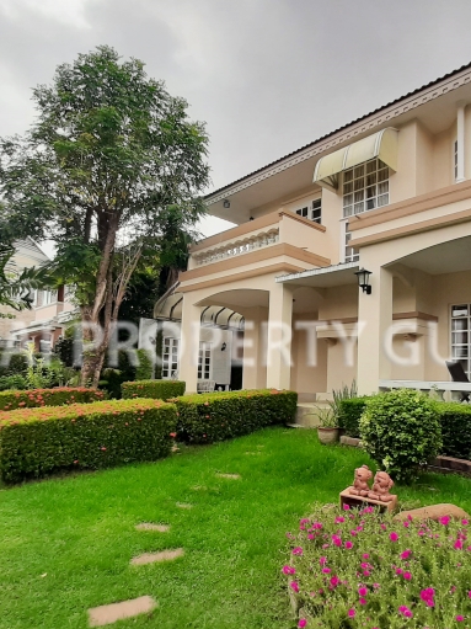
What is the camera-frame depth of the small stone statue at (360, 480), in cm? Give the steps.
Edge pixels: (365, 465), (358, 495)
Real span parallel to the image plane ≈ 34.8 cm
Span in the image = √((365 - 358)² + (495 - 465)²) = 31 px
Focal length ≈ 390 px
Distance from the camera = focal length · real span / span in the image = 390 · 34.8 / 31 = 437.8 cm
